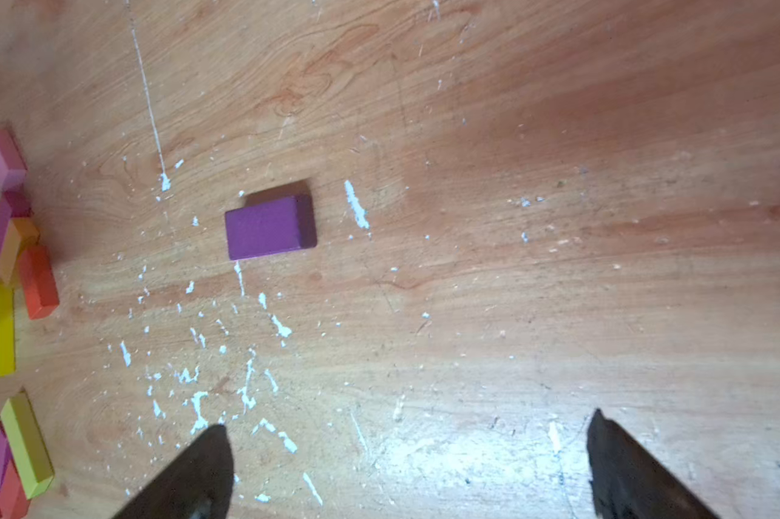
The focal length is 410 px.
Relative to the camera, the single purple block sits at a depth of 23.6 centimeters.
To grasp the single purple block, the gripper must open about 2.8 centimeters.
